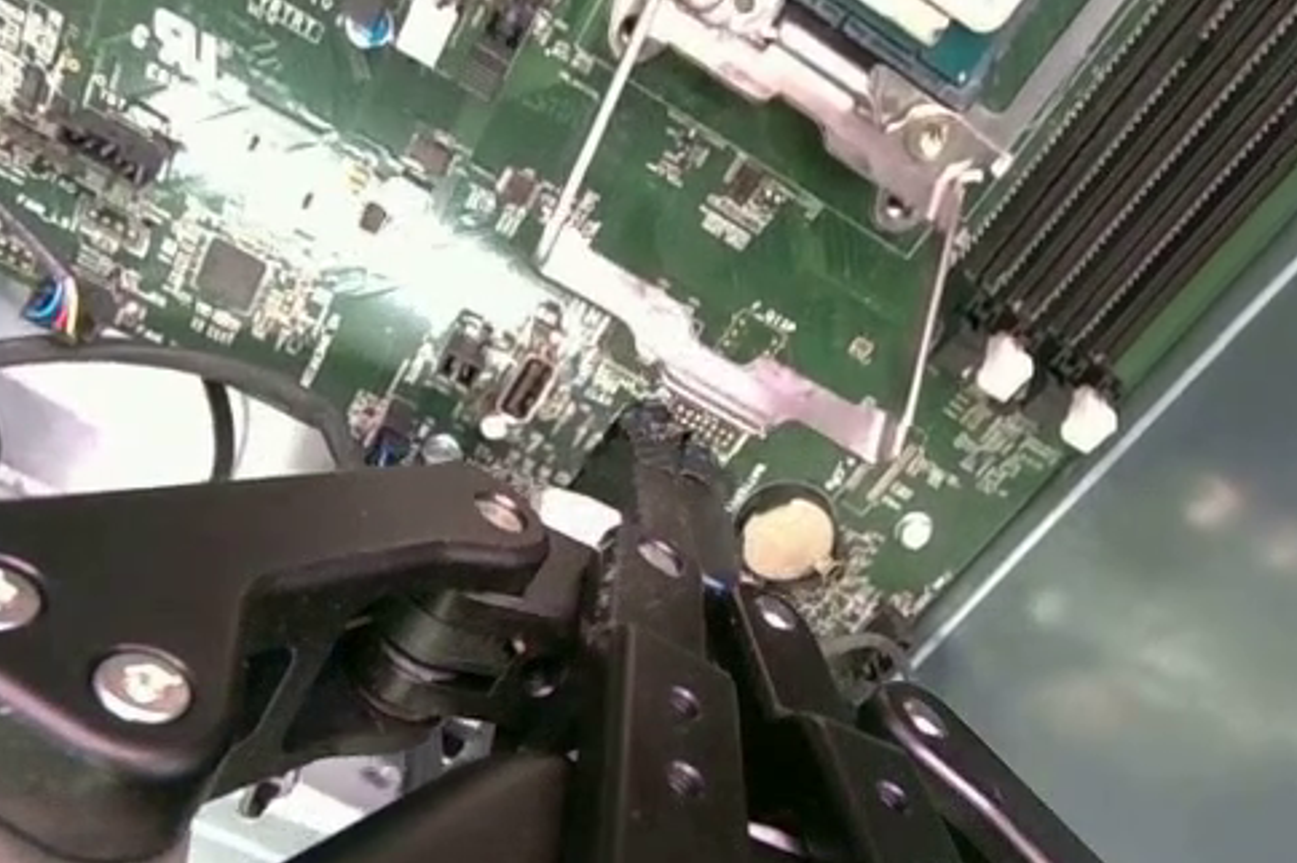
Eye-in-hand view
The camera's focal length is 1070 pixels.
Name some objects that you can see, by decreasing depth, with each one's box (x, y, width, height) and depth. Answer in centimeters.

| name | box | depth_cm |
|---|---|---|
| black cable | [820, 633, 88, 56] | 23.6 |
| black cable | [201, 378, 37, 104] | 21.8 |

